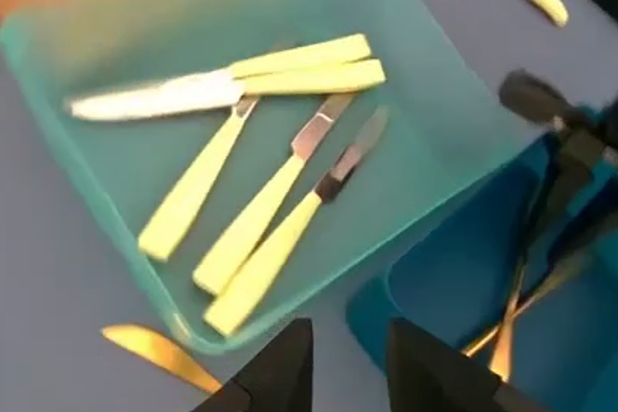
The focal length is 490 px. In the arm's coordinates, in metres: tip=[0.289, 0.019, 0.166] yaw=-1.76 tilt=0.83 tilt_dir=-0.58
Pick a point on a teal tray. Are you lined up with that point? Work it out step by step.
Teal tray: at (177, 24)
Spot straight below the gripper: (196, 407)
Error right in the picture ~ -0.036 m
Error up in the picture ~ 0.223 m
Picture right, in the arm's axes = (cos(yaw), sin(yaw)) = (cos(-1.76), sin(-1.76)) = (-0.188, -0.982)
Picture up, in the arm's axes = (-sin(yaw), cos(yaw)) = (0.982, -0.188)
Move = error right * picture right + error up * picture up = -0.036 * (-0.188, -0.982) + 0.223 * (0.982, -0.188) = (0.226, -0.007) m
Goal = tip + move = (0.289, 0.019) + (0.226, -0.007) = (0.515, 0.012) m
Length of the move = sqrt(0.226**2 + (-0.007)**2) = 0.226 m
Lined up (within 0.02 m)? 0.226 >= 0.02, so no
